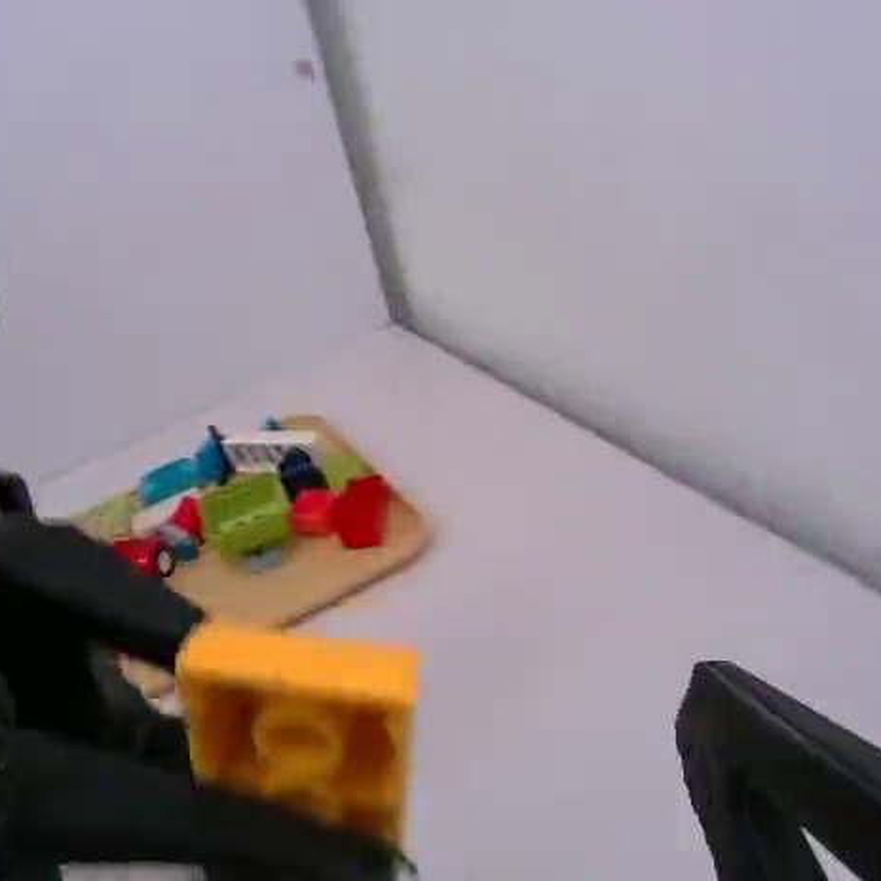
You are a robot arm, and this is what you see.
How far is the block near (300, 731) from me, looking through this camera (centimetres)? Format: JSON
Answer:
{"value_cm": 10.6}
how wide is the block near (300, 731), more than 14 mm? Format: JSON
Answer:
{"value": true}
